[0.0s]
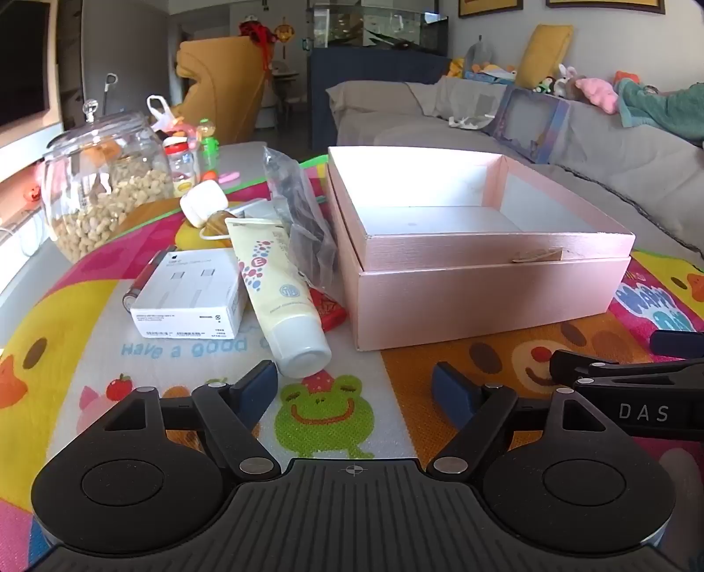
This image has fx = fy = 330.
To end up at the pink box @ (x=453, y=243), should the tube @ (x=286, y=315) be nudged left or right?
Right.
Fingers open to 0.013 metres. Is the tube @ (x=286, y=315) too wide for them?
Yes.
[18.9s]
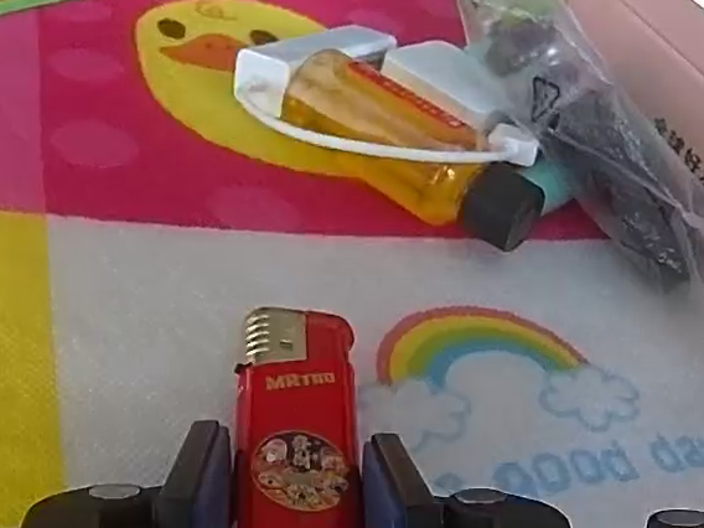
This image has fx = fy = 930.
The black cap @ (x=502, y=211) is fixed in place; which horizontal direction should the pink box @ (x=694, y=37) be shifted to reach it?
Left.
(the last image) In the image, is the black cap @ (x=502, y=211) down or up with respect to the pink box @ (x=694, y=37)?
Down.
